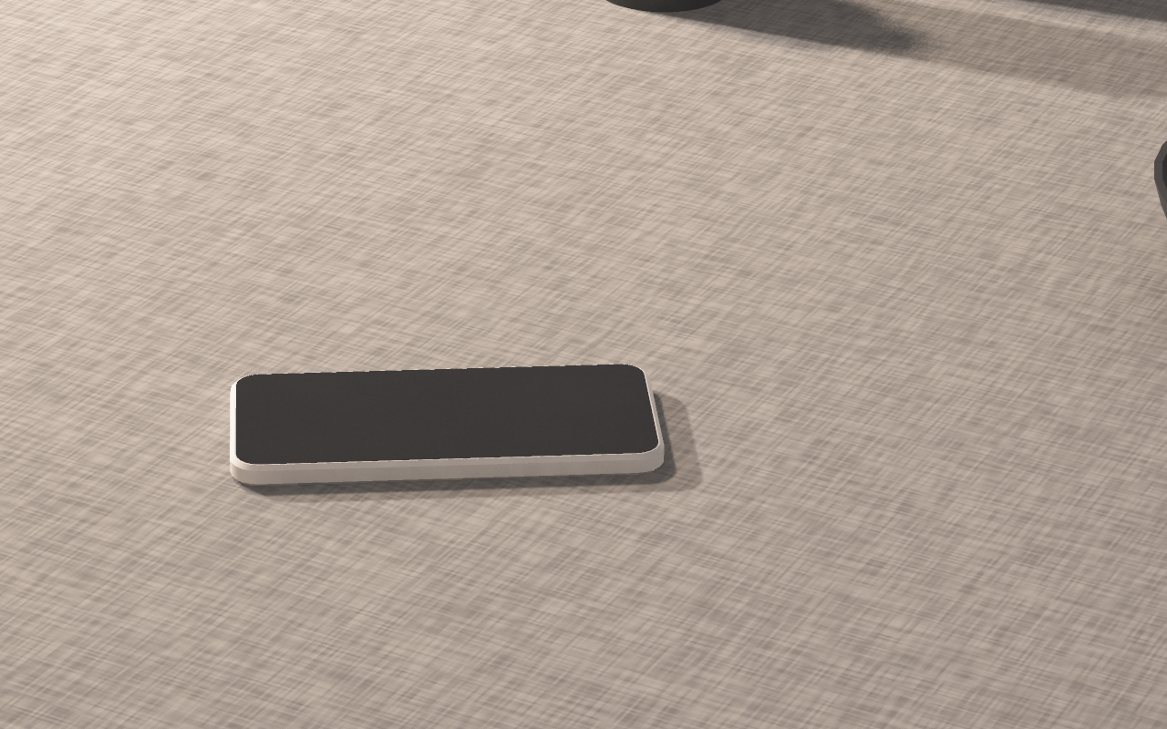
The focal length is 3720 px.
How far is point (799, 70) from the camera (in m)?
1.584
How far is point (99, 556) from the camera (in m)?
1.204
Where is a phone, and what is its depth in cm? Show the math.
Location: (443, 425)
Edges: (230, 430), (657, 418)
Apparent span = sqrt((657 - 230)^2 + (430 - 418)^2) = 427 px
Real span: about 14.6 cm
Distance = focal length * real span / apparent span = 3720 * 14.6 / 427 = 127.2 cm
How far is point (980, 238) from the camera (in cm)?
143.2
